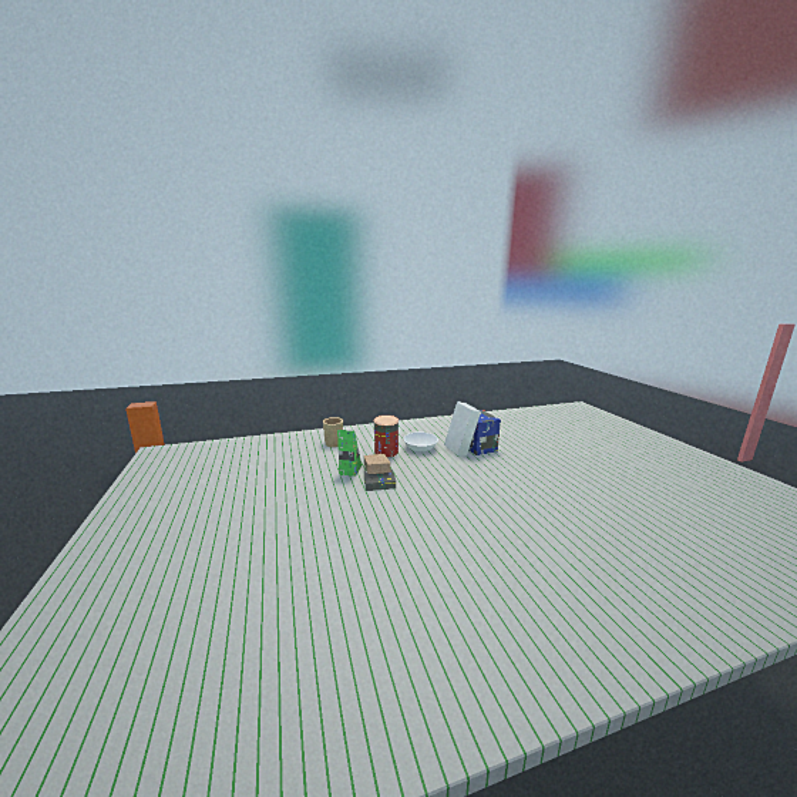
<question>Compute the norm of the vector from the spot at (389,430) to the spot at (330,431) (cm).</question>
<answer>20 centimeters</answer>
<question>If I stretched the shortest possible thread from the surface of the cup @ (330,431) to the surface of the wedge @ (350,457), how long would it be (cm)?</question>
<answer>12 centimeters</answer>
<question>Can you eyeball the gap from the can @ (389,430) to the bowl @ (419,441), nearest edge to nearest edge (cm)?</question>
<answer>2 centimeters</answer>
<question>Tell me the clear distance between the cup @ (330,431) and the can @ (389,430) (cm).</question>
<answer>11 centimeters</answer>
